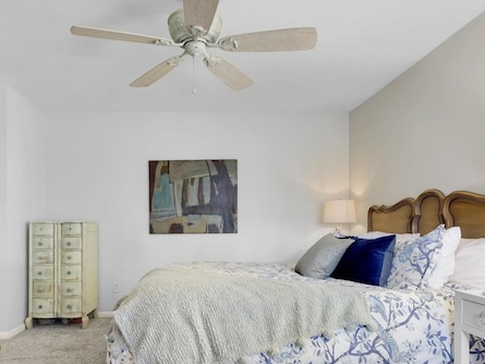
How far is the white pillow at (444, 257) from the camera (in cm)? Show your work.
Opposite edges: (456, 226), (437, 288)
Real span ≈ 37.9 cm
Span in pixels = √((456 − 437)² + (288 − 226)²) = 65 px
Focal length ≈ 350 px
Distance = focal length × real span ÷ span in pixels = 350 × 37.9 ÷ 65 = 204.1 cm
